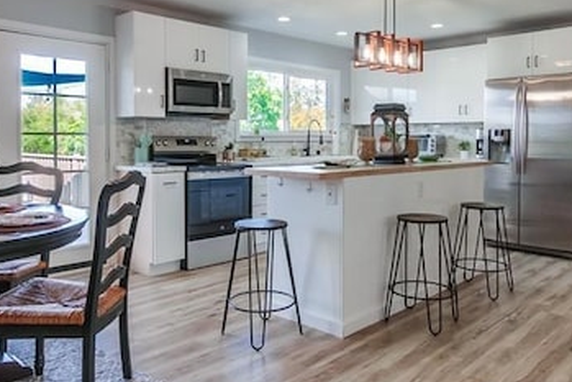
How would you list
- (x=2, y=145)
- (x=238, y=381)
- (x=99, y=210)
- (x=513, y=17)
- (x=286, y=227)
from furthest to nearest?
(x=513, y=17) → (x=2, y=145) → (x=286, y=227) → (x=238, y=381) → (x=99, y=210)

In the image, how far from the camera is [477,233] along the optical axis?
458 centimetres

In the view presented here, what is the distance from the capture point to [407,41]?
3.83 metres

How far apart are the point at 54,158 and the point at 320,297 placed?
8.40ft

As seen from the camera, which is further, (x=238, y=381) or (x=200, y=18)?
(x=200, y=18)

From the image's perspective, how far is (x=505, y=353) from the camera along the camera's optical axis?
2.94 metres

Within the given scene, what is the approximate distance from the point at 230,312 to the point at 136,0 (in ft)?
9.57

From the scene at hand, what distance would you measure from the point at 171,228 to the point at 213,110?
1265mm

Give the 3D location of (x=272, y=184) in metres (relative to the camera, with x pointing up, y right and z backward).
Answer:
(0.05, -0.09, -3.45)

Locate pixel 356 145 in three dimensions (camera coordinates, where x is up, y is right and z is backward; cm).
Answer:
(65, 97, -719)

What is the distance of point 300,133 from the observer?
21.7 feet

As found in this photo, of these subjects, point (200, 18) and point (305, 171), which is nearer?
point (305, 171)

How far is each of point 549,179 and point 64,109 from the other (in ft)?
14.9

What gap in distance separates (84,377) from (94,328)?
0.19 metres

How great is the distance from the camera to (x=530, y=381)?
8.57 ft

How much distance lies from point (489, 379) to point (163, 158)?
3.26 metres

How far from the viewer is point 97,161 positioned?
4.63 meters

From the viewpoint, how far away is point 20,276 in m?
2.67

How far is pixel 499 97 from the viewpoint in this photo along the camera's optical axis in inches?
215

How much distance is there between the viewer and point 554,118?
5.03 m

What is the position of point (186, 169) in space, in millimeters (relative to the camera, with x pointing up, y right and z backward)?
(195, -872, -4581)

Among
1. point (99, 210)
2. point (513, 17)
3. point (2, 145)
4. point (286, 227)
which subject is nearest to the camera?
point (99, 210)

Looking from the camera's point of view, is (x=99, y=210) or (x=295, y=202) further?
(x=295, y=202)
